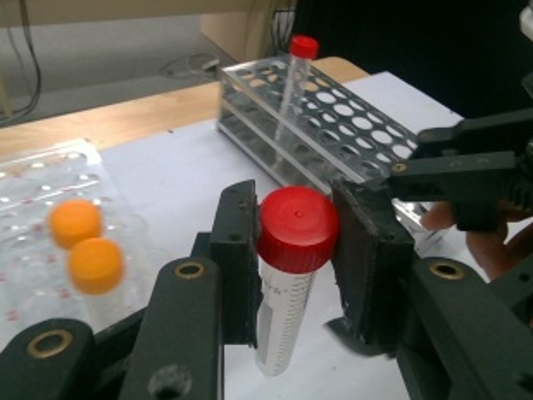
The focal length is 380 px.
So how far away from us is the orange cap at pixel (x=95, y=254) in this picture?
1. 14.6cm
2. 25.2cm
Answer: 1
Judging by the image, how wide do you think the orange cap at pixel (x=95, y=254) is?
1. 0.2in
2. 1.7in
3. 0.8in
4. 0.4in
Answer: 3
